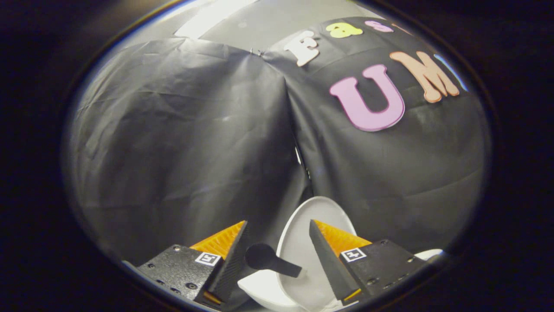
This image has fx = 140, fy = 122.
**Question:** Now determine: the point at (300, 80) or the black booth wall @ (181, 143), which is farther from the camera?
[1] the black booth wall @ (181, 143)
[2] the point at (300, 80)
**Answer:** 2

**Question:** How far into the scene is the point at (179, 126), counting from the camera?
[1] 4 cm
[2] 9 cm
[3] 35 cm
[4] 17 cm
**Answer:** 3

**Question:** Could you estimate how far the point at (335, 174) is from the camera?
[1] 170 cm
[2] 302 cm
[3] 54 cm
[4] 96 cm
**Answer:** 3

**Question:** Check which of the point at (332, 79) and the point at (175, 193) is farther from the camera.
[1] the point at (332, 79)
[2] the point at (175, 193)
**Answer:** 1

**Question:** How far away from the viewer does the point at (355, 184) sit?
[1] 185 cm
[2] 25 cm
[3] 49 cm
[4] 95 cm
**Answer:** 3

